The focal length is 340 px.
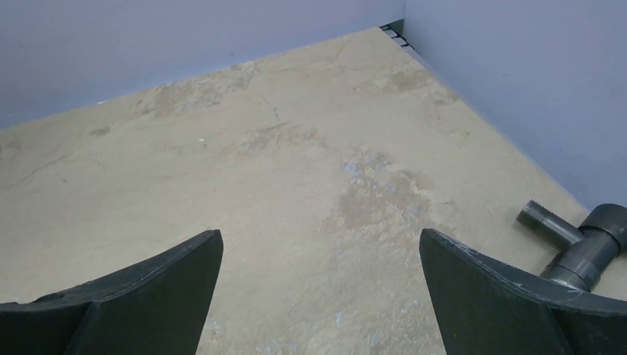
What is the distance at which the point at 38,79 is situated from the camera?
16.98 inches

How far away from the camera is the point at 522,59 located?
31.1cm

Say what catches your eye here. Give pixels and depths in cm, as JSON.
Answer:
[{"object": "grey pipe fitting", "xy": [588, 246], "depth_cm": 21.9}]

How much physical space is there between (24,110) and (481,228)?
21.99 inches

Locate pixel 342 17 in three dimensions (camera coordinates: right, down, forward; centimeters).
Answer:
(4.2, -23.2, 49.2)

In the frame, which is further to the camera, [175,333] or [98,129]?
[98,129]

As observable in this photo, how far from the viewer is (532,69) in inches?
11.92

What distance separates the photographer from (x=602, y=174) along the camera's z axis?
26.7 centimetres

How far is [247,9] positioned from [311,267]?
35.4cm

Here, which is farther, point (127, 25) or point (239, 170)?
point (127, 25)

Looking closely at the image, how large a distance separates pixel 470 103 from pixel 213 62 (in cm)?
34.7

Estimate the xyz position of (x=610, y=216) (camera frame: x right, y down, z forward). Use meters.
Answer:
(0.209, 0.027, 0.229)

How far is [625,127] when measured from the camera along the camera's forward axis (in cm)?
24.1

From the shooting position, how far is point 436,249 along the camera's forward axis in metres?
0.124

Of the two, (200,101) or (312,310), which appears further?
(200,101)

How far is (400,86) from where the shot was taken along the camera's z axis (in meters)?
0.405

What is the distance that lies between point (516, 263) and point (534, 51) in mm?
191

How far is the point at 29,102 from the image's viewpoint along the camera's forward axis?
44.6cm
